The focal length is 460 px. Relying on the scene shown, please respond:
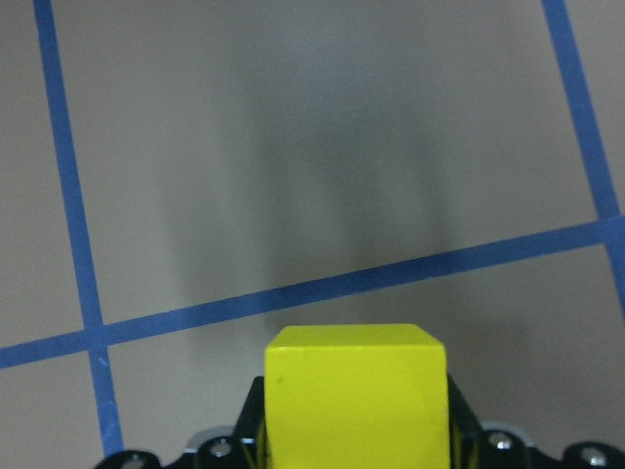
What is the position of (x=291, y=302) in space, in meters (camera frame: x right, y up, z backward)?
(-0.014, -0.033, -0.218)

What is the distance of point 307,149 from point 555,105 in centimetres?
11.7

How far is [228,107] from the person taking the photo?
0.738 feet

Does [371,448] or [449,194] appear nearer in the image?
[371,448]

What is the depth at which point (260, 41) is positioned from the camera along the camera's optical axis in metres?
0.23

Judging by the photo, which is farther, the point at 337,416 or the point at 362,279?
the point at 362,279

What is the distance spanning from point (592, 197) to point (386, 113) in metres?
0.10

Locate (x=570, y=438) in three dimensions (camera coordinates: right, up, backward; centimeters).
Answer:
(11.4, -9.3, -20.6)

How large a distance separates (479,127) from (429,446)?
0.14 metres

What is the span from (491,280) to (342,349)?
106mm

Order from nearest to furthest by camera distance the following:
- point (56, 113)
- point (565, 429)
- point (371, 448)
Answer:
point (371, 448) < point (565, 429) < point (56, 113)

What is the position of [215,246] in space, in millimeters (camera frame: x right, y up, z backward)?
(-51, -6, -223)

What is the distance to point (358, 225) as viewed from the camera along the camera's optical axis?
21.7 cm

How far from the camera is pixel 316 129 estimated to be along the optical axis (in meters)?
0.22

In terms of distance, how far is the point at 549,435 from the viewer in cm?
20.7

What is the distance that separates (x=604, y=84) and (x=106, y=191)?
0.24m

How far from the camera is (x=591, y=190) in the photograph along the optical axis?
0.681 feet

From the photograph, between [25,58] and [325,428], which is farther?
[25,58]

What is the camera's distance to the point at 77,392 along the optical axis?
22.6 cm

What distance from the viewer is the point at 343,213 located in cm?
21.8

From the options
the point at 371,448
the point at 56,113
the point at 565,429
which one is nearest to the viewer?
the point at 371,448

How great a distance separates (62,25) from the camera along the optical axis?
0.771 ft

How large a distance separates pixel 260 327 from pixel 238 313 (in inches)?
0.49
